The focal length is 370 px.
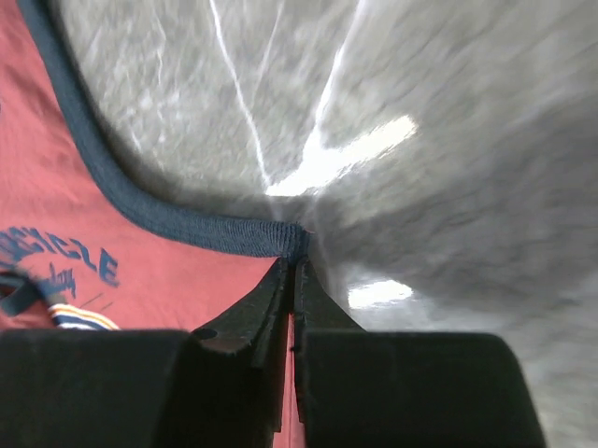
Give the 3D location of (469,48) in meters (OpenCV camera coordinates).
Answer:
(0.050, -0.053, 0.111)

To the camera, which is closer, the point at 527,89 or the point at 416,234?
the point at 527,89

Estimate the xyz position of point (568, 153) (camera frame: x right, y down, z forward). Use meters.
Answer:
(0.077, -0.020, 0.107)

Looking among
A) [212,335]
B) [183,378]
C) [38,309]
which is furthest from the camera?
[38,309]

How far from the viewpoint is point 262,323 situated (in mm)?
83

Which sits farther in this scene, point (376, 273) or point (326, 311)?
point (376, 273)

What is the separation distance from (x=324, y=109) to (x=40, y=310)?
296 millimetres

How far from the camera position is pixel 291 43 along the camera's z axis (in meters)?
0.137

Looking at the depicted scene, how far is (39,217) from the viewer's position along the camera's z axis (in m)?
0.242

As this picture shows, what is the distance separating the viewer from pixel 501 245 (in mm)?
123

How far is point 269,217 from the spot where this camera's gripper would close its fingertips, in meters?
0.030

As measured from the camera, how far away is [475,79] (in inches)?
4.43

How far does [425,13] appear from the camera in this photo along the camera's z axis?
11.3 cm

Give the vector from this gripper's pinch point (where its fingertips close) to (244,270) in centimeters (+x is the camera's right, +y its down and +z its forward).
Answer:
(-2.5, 0.5, 3.0)

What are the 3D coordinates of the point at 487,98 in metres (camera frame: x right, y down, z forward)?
(0.056, -0.038, 0.113)

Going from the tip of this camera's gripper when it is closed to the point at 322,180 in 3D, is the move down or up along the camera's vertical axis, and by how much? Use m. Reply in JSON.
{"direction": "up", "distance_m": 0.035}

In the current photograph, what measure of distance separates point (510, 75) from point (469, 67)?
12 mm

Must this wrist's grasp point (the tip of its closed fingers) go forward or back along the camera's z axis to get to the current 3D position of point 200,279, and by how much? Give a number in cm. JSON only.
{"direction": "forward", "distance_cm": 4.5}

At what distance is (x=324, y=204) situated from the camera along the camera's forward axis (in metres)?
0.151

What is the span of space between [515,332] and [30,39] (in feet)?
0.909

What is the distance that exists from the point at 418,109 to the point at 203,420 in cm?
11.3

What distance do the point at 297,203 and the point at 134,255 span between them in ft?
0.375

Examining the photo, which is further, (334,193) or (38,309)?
(38,309)

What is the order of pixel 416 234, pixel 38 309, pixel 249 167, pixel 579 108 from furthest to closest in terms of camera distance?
1. pixel 38 309
2. pixel 249 167
3. pixel 416 234
4. pixel 579 108

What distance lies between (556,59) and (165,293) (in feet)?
0.673

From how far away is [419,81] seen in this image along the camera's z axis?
4.73 inches

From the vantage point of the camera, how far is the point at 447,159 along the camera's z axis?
123mm
